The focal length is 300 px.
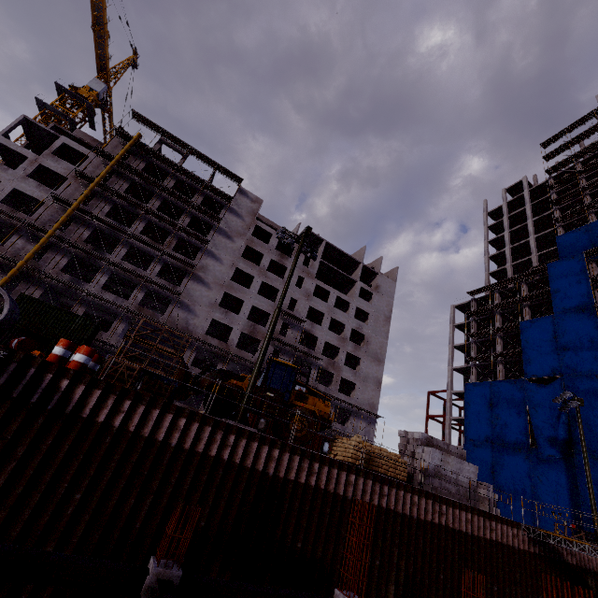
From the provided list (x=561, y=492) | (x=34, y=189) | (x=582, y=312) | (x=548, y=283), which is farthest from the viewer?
(x=548, y=283)

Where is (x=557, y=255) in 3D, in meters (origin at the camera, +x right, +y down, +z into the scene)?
(42.18, -7.09, 48.81)

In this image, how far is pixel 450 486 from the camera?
16.9m

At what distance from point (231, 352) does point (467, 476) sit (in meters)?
25.2

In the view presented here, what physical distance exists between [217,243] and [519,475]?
45.2 meters

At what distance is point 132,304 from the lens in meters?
33.0

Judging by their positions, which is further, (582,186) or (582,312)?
(582,186)

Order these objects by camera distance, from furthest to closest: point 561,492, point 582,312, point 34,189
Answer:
point 582,312 → point 34,189 → point 561,492

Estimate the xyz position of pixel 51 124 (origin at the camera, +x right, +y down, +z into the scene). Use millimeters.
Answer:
(-32262, -22748, 39031)

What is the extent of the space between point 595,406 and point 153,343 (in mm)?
41348

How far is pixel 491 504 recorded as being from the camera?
1773 cm

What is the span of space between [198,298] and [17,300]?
16364 mm

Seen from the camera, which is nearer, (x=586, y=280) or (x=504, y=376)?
(x=586, y=280)

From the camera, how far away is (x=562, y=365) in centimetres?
3434

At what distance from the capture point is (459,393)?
46812mm

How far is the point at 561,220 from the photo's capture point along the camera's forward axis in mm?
47969

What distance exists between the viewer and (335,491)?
515 inches

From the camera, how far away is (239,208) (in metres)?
43.9

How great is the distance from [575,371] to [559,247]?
853 inches

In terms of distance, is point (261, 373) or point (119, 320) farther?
point (261, 373)

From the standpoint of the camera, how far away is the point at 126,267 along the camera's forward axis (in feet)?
106

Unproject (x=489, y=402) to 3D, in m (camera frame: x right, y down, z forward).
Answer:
(25.18, 13.67, 39.59)

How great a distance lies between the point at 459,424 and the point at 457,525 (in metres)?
37.8
